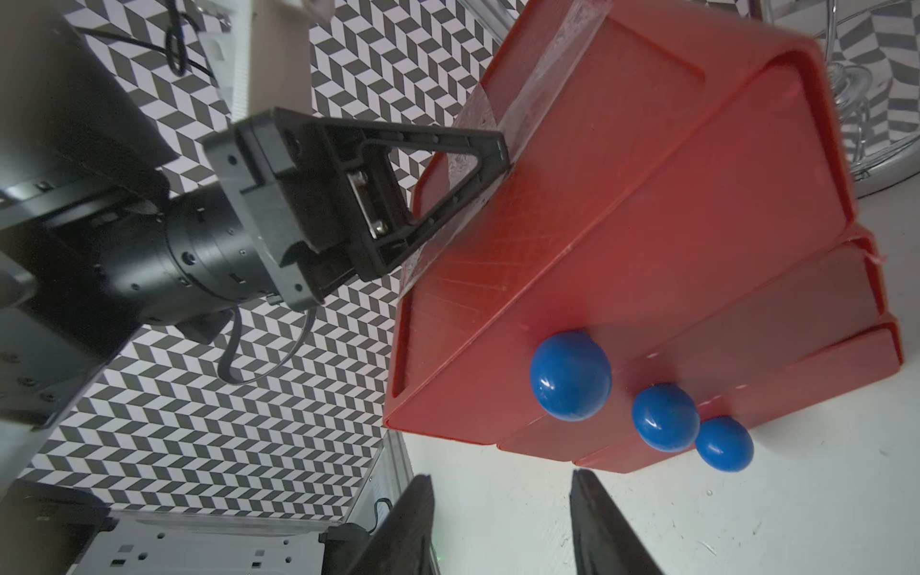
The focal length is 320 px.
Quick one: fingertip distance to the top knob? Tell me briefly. My estimate: 4.1 centimetres.
